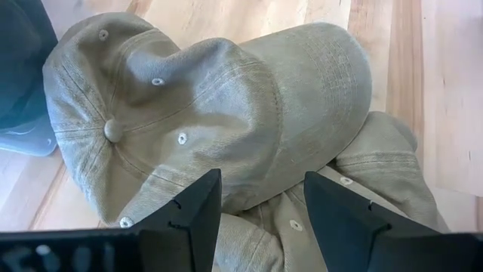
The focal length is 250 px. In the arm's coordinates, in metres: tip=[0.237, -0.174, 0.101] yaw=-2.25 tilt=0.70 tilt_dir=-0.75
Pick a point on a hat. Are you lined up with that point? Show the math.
Hat: at (250, 109)
Going straight down, the gripper lands at: (254, 195)
Offset right in the picture: about -0.004 m
Offset up in the picture: about 0.045 m
Picture right, in the arm's axes = (cos(yaw), sin(yaw)) = (cos(-2.25), sin(-2.25)) = (-0.628, -0.778)
Picture up, in the arm's axes = (-sin(yaw), cos(yaw)) = (0.778, -0.628)
Move = offset right * picture right + offset up * picture up = -0.004 * (-0.628, -0.778) + 0.045 * (0.778, -0.628) = (0.038, -0.025) m
Goal = tip + move = (0.237, -0.174) + (0.038, -0.025) = (0.275, -0.199) m
Length of the move = sqrt(0.038^2 + (-0.025)^2) = 0.045 m
Lined up (within 0.02 m)? 0.045 >= 0.02, so no
